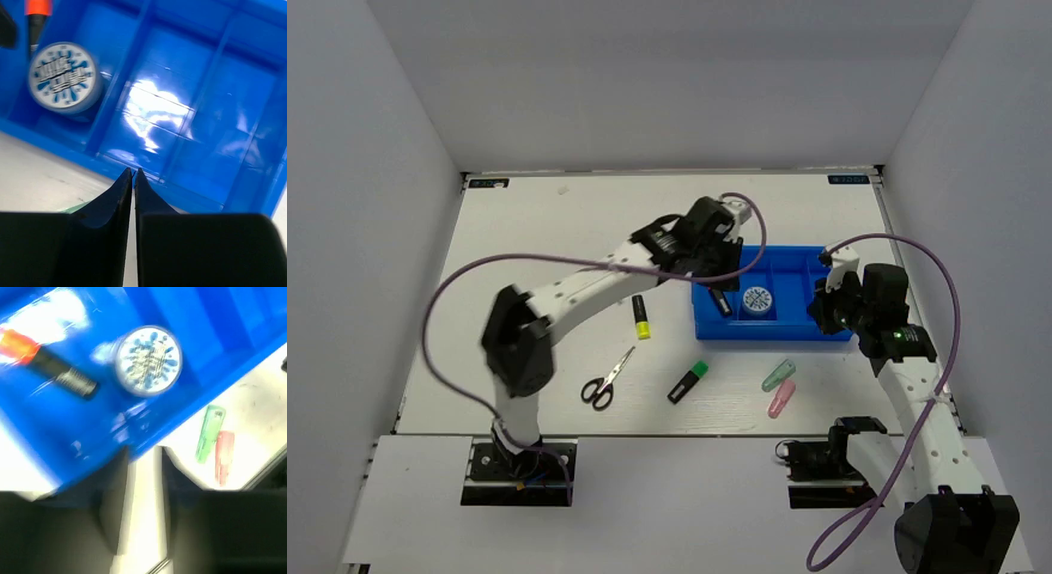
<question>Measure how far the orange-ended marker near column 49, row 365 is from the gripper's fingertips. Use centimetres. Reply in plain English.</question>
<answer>I estimate 16.1 cm.</answer>
